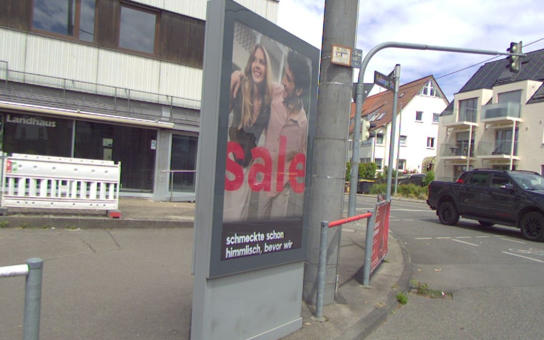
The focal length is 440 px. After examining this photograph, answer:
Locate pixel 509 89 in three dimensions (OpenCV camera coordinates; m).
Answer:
(18.27, -5.97, 35.85)

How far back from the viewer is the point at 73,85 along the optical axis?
13.0 metres

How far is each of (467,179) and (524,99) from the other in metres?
24.3

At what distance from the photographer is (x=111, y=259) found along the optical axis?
599cm

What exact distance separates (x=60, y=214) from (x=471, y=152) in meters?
35.4

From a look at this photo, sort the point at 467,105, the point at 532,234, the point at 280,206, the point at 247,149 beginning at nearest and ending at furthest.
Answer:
the point at 247,149 < the point at 280,206 < the point at 532,234 < the point at 467,105

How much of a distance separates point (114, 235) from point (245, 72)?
5.45 m

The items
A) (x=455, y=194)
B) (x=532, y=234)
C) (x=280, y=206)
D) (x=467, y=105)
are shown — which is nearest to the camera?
(x=280, y=206)

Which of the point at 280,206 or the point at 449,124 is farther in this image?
the point at 449,124

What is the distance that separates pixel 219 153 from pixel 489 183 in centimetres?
1233

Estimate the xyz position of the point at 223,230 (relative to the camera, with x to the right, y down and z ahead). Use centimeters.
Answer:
(-36, 43, 323)

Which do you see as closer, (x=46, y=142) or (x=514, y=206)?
(x=514, y=206)

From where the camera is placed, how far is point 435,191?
1556cm

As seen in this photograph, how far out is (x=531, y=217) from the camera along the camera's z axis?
1190cm

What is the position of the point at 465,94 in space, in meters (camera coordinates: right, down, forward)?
(16.46, -6.16, 39.41)

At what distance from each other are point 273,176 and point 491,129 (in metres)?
37.5

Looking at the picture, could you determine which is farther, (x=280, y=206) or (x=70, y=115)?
(x=70, y=115)

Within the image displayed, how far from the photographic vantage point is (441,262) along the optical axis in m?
8.14

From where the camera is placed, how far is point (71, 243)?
683cm

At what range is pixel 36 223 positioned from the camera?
25.8ft

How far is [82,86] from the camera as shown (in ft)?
43.3

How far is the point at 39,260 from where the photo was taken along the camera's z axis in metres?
5.67

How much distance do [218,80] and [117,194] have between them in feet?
21.2
